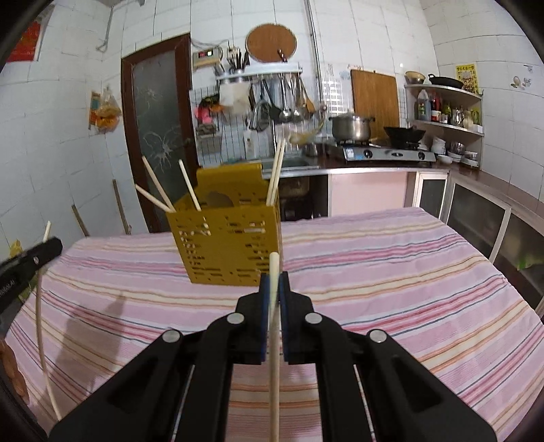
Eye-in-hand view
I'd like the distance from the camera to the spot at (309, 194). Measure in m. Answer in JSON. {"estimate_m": 1.179}
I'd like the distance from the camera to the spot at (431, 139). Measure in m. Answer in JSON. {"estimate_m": 1.387}
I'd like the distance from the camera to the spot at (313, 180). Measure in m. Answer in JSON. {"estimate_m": 1.109}
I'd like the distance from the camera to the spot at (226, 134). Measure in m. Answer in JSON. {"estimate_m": 1.399}
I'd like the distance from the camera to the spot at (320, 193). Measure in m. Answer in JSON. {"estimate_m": 1.110}
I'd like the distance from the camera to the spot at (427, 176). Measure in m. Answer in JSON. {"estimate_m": 1.019}
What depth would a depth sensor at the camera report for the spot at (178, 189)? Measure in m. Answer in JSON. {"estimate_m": 1.581}
